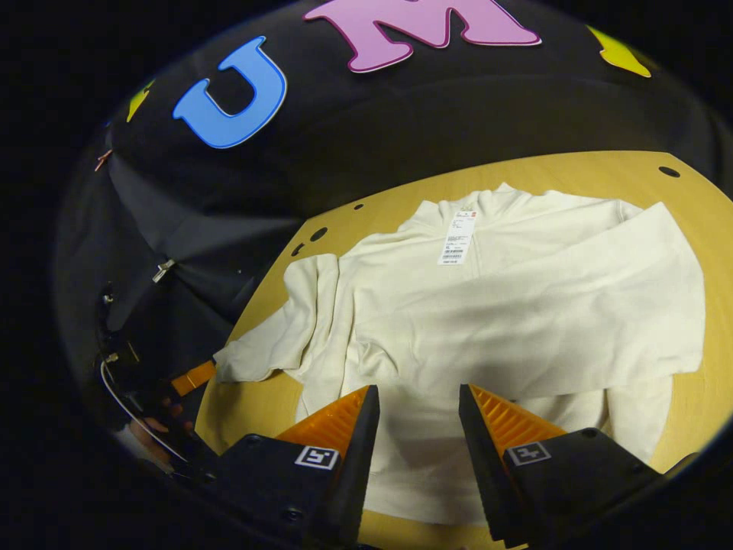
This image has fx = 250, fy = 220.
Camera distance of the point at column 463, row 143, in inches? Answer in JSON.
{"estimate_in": 17.3}
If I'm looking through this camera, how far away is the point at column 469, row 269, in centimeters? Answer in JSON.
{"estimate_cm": 28.3}
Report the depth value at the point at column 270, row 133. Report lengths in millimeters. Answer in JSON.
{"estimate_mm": 453}
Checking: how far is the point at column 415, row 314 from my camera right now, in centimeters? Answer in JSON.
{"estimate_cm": 27.3}
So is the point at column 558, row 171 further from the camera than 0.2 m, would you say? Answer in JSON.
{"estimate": true}
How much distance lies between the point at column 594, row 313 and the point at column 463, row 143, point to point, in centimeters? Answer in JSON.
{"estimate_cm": 48.3}
